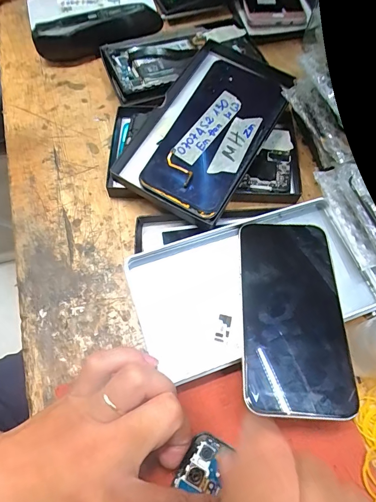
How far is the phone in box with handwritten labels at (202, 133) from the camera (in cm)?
30.6
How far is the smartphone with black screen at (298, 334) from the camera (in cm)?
24.1
